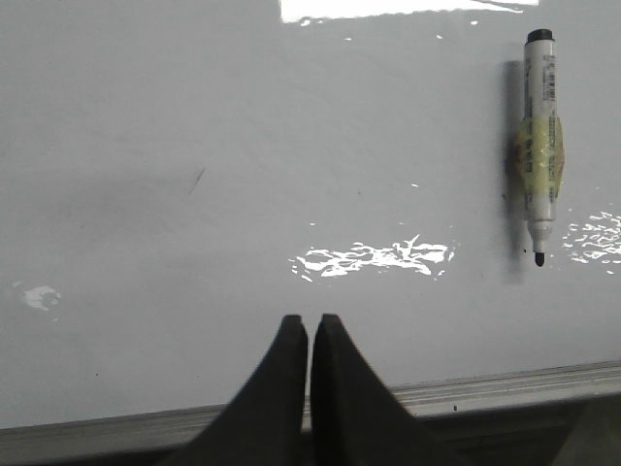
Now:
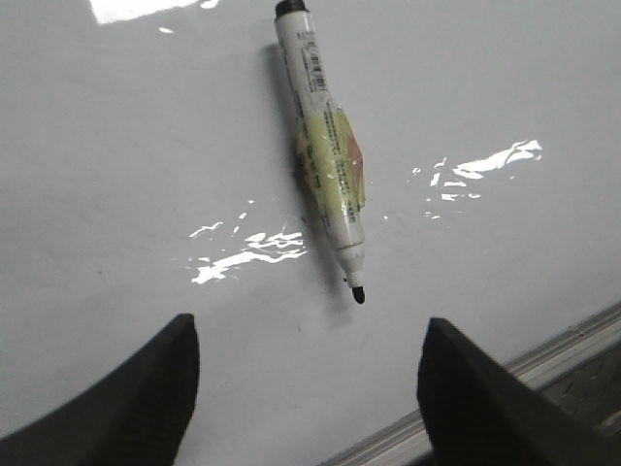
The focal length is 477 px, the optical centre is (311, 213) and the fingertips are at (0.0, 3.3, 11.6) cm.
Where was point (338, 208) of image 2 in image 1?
[542, 190]
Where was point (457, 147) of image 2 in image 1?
out of view
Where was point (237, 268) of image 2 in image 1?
[442, 221]
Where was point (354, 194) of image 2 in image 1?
[556, 183]
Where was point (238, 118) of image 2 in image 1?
[474, 110]
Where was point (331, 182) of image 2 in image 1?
[542, 169]
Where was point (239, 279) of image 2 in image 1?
[442, 229]
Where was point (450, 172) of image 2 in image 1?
out of view
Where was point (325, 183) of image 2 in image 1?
[537, 169]
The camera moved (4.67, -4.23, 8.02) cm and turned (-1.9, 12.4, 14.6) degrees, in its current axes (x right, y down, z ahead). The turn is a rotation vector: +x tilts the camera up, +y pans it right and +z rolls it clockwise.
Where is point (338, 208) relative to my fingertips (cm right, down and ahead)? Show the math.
In image 1: (542, 190)
Lens distortion: small
Corrected for the turn = (542, 190) rotated by (1.9, -12.4, -14.6) degrees = (413, 135)
Shift in x = 413 - 338 = 75 px
Pixels from centre = 413 - 311 = 102 px
Depth = (focal length * move right - pixels from centre * move ahead) / shift = (477 * 4.67 - 102 * 8.02) / 75 = (2227.59 - 818.04) / 75 = 1409.55 / 75 = 18.8 cm
Right of the camera = (x - centre x) * depth / focal length = (338 - 311) * 18.8 / 477 = 1.1 cm
Down from the camera = (y - centre y) * depth / focal length = (208 - 213) * 18.8 / 477 = -0.2 cm
Offset = (right, down, depth) - fingertips = (1.1, -0.2, 18.8) - (0.0, 3.3, 11.6) = (1.1, -3.5, 7.2) cm
Between the fingers? no
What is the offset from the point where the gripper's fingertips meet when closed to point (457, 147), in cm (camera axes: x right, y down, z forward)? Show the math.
In image 1: out of view, so can't triangulate
Depth ≈ 23.8 cm
Right of the camera = (x - centre x) * depth / focal length = (457 - 311) * 23.8 / 477 = 7.3 cm
Down from the camera = (y - centre y) * depth / focal length = (147 - 213) * 23.8 / 477 = -3.3 cm
Offset = (right, down, depth) - fingertips = (7.3, -3.3, 23.8) - (0.0, 3.3, 11.6) = (7.3, -6.6, 12.2) cm
Between the fingers? no
